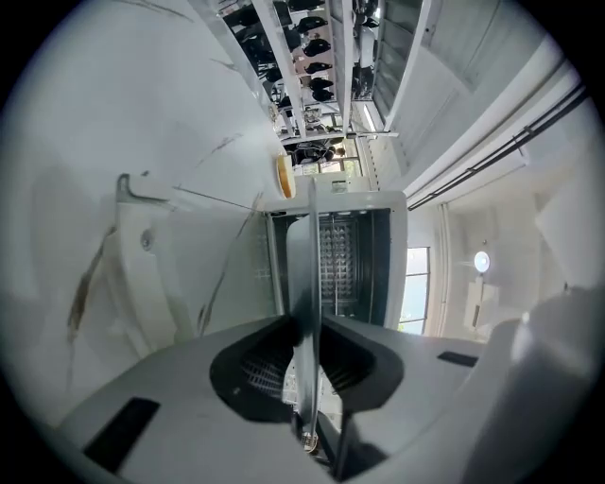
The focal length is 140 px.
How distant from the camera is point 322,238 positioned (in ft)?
1.609

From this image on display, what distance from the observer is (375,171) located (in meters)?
4.015

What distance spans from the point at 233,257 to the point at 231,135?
7.62 inches

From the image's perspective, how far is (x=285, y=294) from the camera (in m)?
0.309

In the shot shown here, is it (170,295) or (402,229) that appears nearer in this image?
(170,295)

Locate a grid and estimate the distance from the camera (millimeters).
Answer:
[336,254], 489 millimeters

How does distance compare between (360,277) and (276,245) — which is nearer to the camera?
(276,245)

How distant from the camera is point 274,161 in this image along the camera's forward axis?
380 millimetres

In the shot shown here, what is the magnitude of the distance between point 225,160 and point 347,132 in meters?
1.549

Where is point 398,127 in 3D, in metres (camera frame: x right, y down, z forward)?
(2.105, -2.543, 2.194)

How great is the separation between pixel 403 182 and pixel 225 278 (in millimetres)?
3091

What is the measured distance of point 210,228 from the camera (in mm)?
153

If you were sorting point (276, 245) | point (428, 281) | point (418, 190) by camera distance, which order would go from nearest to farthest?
point (276, 245)
point (418, 190)
point (428, 281)

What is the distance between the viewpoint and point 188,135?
10.8cm

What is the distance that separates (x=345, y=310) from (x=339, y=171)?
14.525 ft

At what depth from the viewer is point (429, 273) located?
12.271 ft

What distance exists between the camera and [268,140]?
1.104ft

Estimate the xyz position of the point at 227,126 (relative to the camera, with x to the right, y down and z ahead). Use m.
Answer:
(-0.114, -0.185, 0.169)
